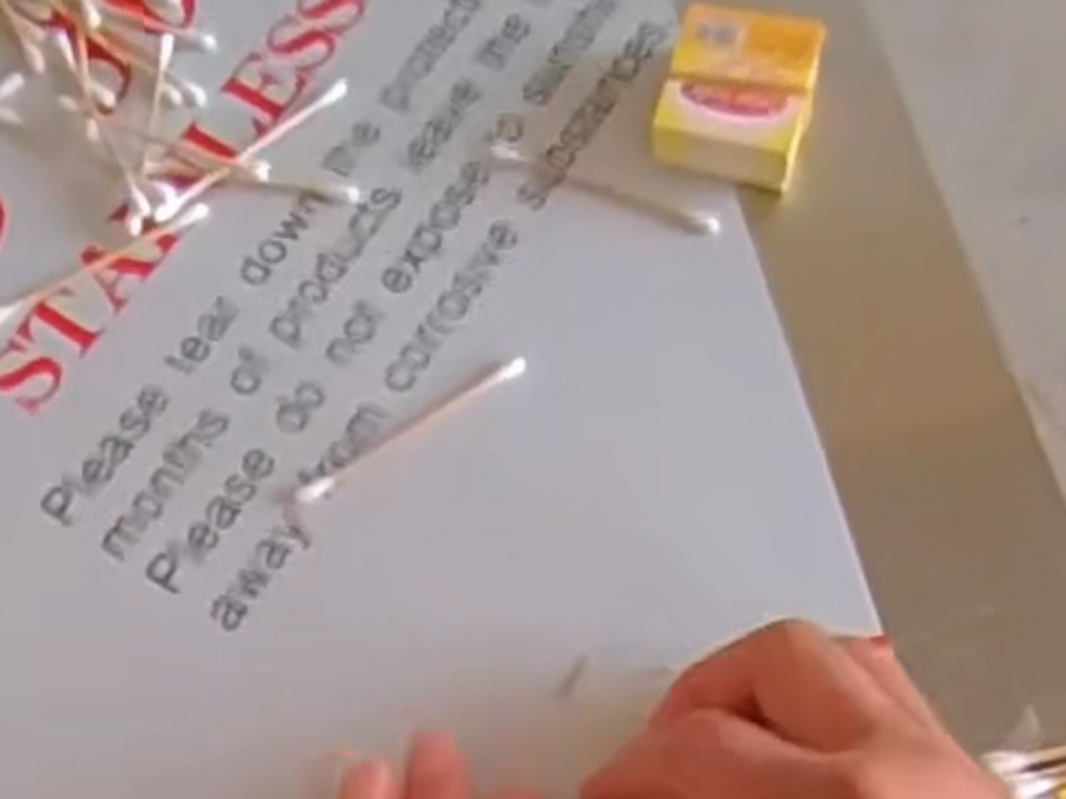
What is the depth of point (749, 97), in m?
0.436
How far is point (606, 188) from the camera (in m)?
0.452
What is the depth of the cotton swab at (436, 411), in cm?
42.4
